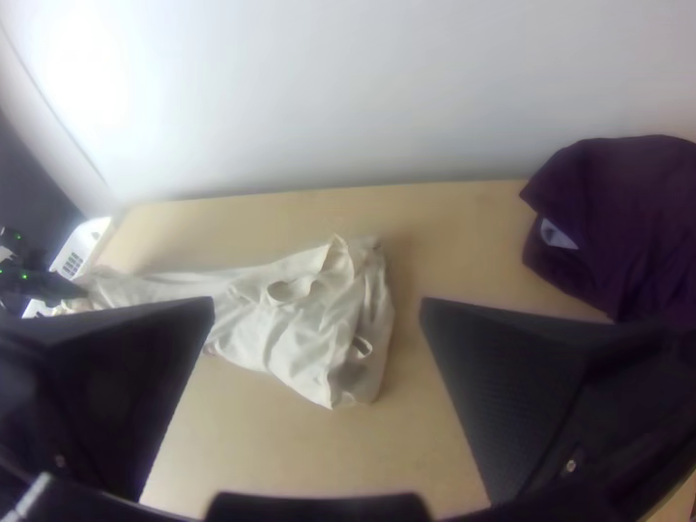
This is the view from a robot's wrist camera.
Now find how far the shirt at (291,329) is from point (52,329).
Answer: Close to 0.346 m.
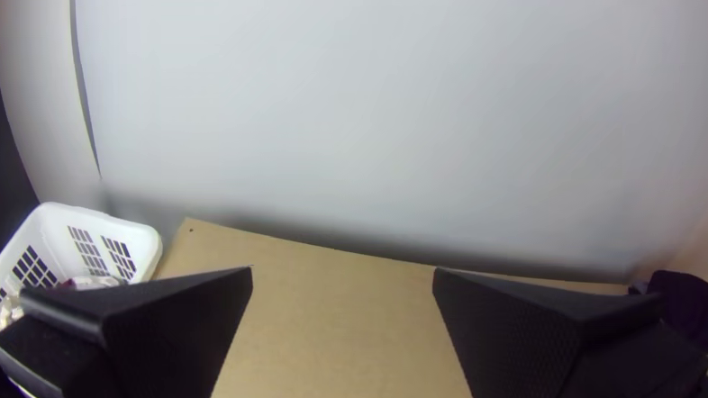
Now find how far point (375,85) is from the white basket at (103,219).
Answer: Close to 0.534 m.
